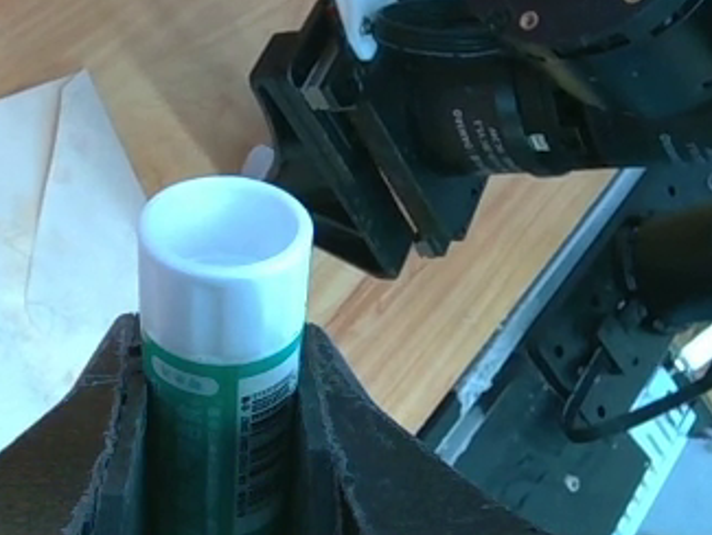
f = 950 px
how far between point (544, 95) and point (607, 29)
A) 8 centimeters
B) 18 centimeters
C) 4 centimeters
A)
From where this photo was taken, how far away is point (158, 180)?
A) 16 centimeters
B) 38 centimeters
C) 25 centimeters
D) 10 centimeters
B)
What's the distance from my viewpoint to point (95, 518)?
A) 8 centimeters
B) 16 centimeters
C) 11 centimeters
D) 23 centimeters
A)
Depth check: is point (607, 29) in front of point (382, 393) from the camera's point of view?
A) No
B) Yes
B)
